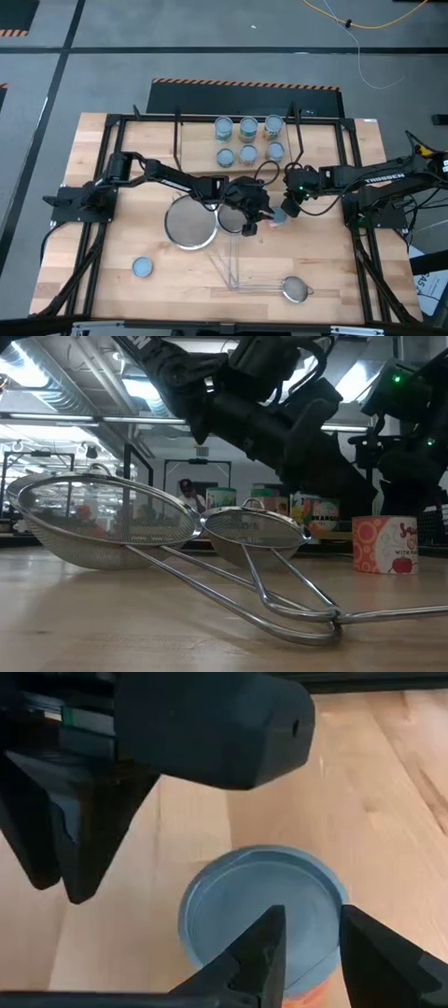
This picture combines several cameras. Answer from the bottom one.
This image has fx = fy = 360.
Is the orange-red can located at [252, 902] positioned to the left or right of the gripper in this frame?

left

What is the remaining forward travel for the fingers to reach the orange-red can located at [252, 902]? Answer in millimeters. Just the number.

20

